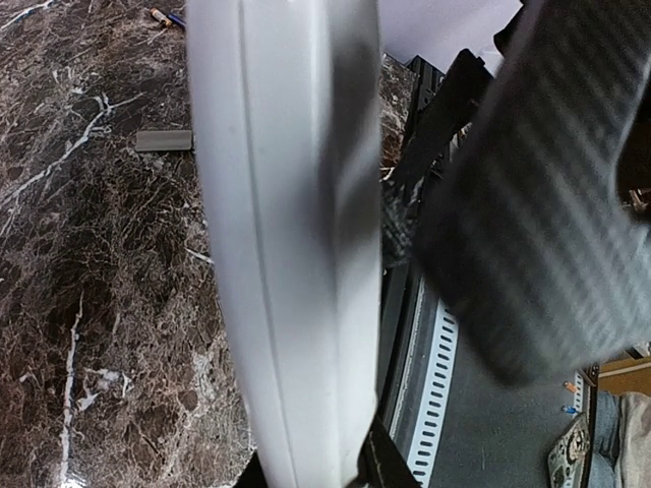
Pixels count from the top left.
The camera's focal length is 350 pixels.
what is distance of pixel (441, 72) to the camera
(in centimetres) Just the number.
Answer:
62.9
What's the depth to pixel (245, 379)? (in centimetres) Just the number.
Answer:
4.1
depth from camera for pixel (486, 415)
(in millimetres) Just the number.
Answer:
355
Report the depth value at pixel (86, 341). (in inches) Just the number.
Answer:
8.8
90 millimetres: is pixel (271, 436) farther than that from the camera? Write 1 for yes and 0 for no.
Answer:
0
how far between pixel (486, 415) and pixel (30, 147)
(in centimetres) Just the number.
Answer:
57.6
